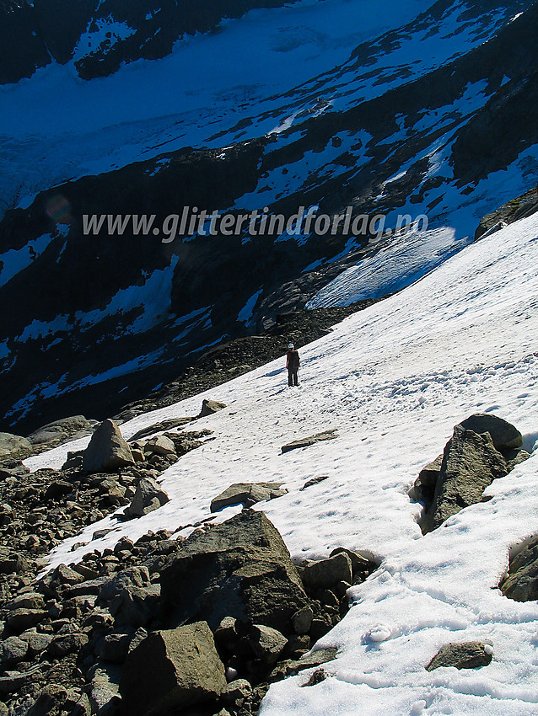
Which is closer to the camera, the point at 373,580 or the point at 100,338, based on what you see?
the point at 373,580

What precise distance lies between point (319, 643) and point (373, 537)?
5.18ft

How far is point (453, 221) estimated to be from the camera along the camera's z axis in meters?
48.3

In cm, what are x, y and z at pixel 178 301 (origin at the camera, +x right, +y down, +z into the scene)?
(-1261, -792, 7394)

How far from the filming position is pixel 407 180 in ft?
205

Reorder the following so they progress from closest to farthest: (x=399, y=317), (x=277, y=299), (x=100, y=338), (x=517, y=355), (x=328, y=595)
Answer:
1. (x=328, y=595)
2. (x=517, y=355)
3. (x=399, y=317)
4. (x=277, y=299)
5. (x=100, y=338)

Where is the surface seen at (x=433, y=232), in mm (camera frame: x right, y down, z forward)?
(14893, -11389, 48000)

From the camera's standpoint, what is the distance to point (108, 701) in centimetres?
378

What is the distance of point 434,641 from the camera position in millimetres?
3471

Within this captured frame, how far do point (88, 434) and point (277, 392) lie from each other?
13.9 metres

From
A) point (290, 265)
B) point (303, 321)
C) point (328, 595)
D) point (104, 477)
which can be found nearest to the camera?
point (328, 595)

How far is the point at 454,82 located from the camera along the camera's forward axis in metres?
79.2

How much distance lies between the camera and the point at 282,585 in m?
4.39

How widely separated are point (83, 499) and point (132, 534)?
11.0ft

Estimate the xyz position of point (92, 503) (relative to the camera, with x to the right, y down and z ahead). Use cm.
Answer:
(-367, 302, 1102)

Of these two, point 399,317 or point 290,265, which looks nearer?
point 399,317

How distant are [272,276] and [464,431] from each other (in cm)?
5786

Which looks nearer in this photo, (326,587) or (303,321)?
(326,587)

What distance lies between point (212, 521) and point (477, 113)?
66229 mm

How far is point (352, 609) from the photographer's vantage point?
4.25 metres

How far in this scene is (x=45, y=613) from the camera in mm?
5602

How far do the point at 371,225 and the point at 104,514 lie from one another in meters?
52.8

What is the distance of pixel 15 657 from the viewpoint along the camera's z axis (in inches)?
187
